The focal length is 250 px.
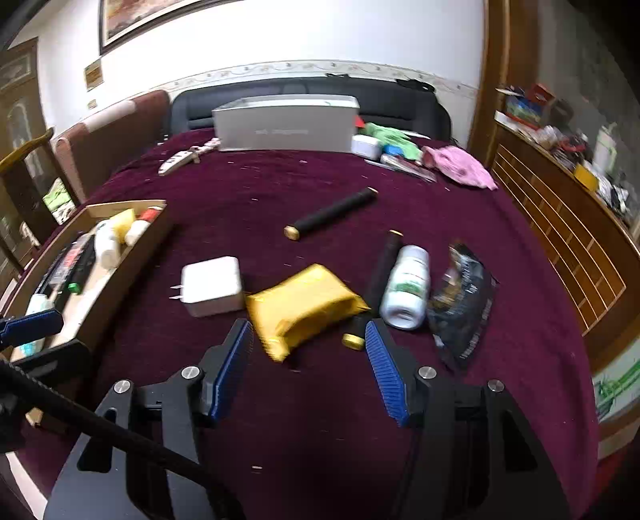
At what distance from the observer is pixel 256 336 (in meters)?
0.190

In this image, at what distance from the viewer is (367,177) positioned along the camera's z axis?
385mm

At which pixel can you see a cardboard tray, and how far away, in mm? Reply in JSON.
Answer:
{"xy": [132, 256], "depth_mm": 217}

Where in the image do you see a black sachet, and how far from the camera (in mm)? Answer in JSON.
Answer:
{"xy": [464, 296], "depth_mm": 180}

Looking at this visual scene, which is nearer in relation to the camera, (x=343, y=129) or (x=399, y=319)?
(x=399, y=319)

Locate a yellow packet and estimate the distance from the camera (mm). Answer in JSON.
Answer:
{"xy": [304, 304], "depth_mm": 181}

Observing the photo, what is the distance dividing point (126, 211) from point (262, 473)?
0.323 meters

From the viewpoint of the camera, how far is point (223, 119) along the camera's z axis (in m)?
0.420

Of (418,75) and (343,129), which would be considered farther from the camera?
(418,75)

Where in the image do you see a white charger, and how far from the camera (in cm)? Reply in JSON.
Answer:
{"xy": [212, 286], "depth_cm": 19.7}

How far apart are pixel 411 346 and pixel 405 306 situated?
0.038 m

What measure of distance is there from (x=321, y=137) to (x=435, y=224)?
0.277 meters

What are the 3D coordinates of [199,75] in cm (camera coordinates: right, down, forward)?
(-78.3, -135.4, 126.6)

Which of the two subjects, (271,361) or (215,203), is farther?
(215,203)

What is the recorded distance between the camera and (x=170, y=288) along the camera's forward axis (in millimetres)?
223

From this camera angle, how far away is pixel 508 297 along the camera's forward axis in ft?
0.683

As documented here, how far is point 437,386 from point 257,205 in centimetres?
30.7

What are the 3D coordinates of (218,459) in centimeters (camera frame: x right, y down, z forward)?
(-6.0, 13.1, 11.9)

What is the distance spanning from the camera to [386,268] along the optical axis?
0.744 ft

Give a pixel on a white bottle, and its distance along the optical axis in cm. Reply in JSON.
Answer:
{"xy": [406, 286], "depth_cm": 18.5}

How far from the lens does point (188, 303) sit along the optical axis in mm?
185

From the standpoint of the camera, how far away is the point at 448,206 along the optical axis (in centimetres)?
33.1
